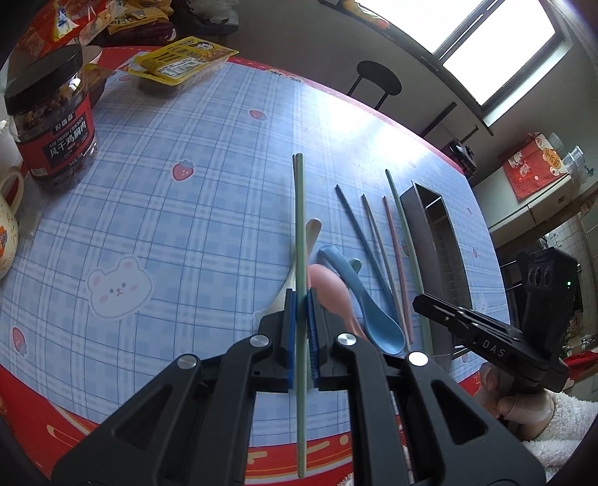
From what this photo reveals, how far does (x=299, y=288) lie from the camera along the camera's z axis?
0.124 metres

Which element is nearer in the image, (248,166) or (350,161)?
(248,166)

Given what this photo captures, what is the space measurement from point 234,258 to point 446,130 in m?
1.749

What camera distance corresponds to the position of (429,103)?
111.0 cm

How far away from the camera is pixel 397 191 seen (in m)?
0.378

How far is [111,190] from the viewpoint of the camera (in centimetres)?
17.7

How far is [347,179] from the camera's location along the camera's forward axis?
12.99 inches

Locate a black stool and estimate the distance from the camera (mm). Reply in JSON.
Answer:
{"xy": [378, 80], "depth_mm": 876}

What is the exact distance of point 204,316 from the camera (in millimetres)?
176

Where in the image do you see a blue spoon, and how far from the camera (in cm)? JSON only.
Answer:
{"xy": [373, 318], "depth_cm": 23.2}

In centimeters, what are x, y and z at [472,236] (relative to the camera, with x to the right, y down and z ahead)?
(44.8, -1.0, 47.3)

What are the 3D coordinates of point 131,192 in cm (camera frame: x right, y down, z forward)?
(-17.2, -4.9, 18.7)

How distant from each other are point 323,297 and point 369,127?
40.6 centimetres

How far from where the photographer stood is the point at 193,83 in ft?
0.945

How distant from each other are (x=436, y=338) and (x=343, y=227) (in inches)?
8.06

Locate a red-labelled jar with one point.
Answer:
(56,123)

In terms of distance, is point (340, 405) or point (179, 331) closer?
point (179, 331)

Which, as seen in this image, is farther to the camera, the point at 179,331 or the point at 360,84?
the point at 360,84

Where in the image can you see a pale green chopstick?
(299, 209)

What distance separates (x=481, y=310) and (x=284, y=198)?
0.474 m

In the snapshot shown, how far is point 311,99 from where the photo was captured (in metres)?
0.402
